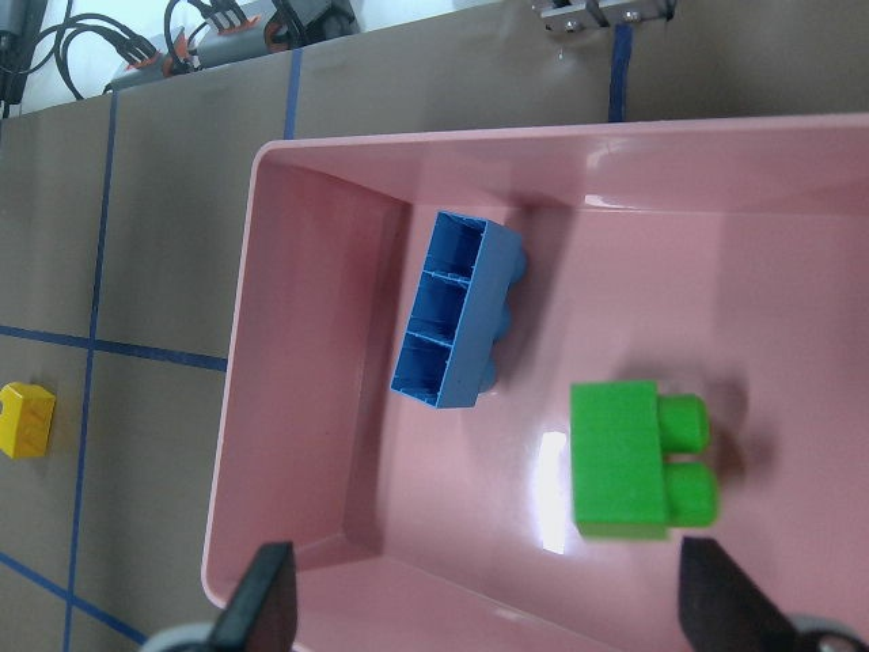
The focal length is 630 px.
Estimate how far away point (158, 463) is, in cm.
53.2
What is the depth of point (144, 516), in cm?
53.9
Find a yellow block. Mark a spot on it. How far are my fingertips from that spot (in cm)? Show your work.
Where the fingertips would meet: pixel (483, 553), depth ≈ 16.0 cm
Yellow block: pixel (29, 406), depth ≈ 60.9 cm
Ahead = object depth − fingertip depth = 60.9 − 16.0 = 44.9 cm
Right of the fingertips ≈ -40.7 cm
Down from the fingertips ≈ 2.0 cm
Distance = √(ahead² + right² + down²) = √(44.9² + (-40.7)² + 2.0²) = 60.6 cm
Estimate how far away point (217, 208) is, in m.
0.505
